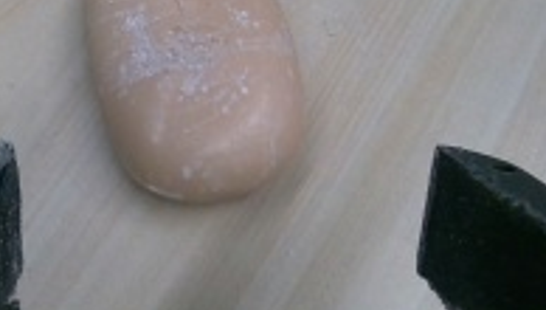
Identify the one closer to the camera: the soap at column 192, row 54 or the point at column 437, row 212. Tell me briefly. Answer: It's the point at column 437, row 212.
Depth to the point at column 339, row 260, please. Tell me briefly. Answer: Close to 173 millimetres.
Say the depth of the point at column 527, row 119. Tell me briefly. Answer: Roughly 201 millimetres.
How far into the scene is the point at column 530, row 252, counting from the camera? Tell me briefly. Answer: Close to 82 millimetres.
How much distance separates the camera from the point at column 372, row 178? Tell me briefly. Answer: 185 millimetres from the camera.
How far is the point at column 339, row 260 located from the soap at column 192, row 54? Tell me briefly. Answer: Roughly 69 millimetres in a straight line.
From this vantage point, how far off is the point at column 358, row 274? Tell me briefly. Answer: 173 millimetres.
